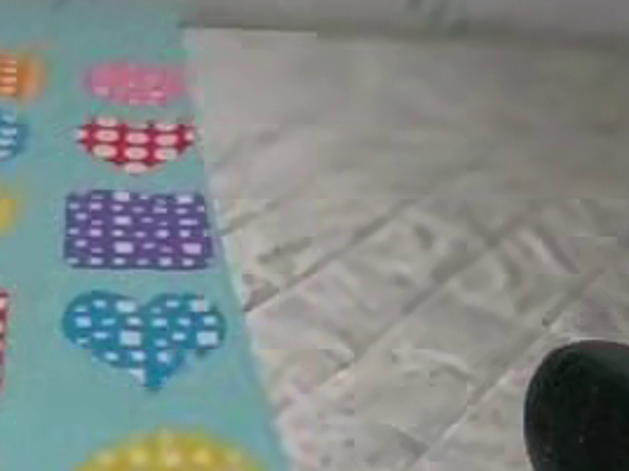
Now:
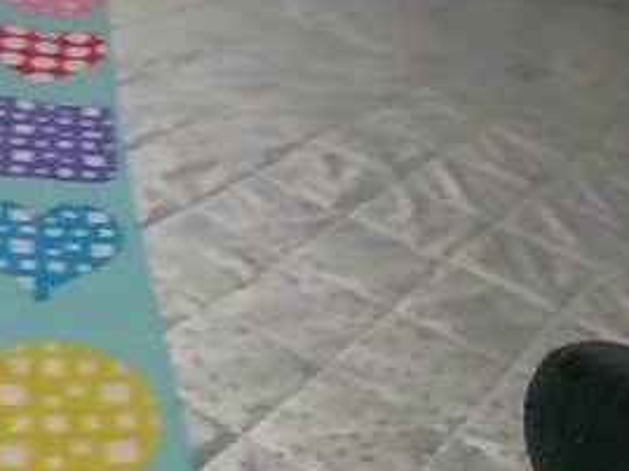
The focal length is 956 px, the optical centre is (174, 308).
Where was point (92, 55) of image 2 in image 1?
[181, 142]
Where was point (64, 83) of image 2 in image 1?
[156, 172]
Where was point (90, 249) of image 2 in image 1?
[195, 337]
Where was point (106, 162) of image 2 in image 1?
[203, 249]
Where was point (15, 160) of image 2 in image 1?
[117, 252]
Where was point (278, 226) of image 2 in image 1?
[374, 304]
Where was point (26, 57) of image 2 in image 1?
[119, 148]
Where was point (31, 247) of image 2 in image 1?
[139, 338]
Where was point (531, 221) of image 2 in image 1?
[627, 283]
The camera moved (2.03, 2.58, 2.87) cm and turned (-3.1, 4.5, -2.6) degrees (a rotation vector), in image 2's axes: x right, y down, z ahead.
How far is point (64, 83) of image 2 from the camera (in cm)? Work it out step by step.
Match in image 1: (156, 172)
Lens distortion: small
Corrected for the turn = (156, 172) rotated by (3.1, -4.5, 2.6) degrees = (88, 116)
Shift in y = 116 − 83 = 33 px
Pixels from centre = 116 − 308 = -192 px
Depth = (focal length × move down − pixels from centre × move ahead) ÷ shift = (956 × 2.58 − (-192) × 2.87) ÷ 33 = (2466.48 − (-551.04)) ÷ 33 = 3017.52 ÷ 33 = 91.4 cm
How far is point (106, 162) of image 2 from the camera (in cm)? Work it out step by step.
Match in image 1: (203, 249)
Lens distortion: small
Corrected for the turn = (203, 249) rotated by (3.1, -4.5, 2.6) degrees = (132, 196)
Shift in y = 196 − 162 = 34 px
Pixels from centre = 196 − 308 = -112 px
Depth = (focal length × move down − pixels from centre × move ahead) ÷ shift = (956 × 2.58 − (-112) × 2.87) ÷ 34 = (2466.48 − (-321.44)) ÷ 34 = 2787.92 ÷ 34 = 82.0 cm
